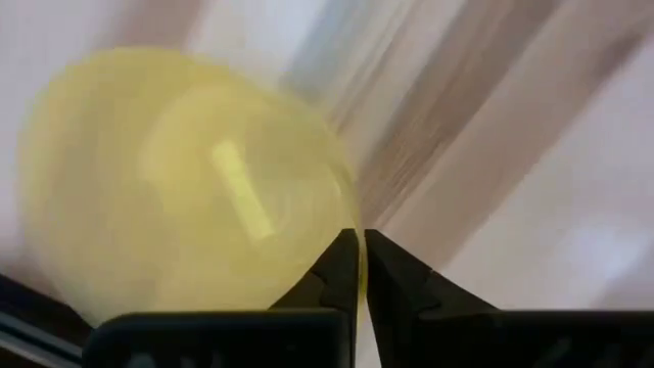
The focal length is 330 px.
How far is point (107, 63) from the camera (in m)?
0.16
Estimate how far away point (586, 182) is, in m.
0.18
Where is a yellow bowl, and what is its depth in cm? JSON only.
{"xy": [184, 184], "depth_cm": 16.7}
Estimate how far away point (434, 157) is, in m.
0.18
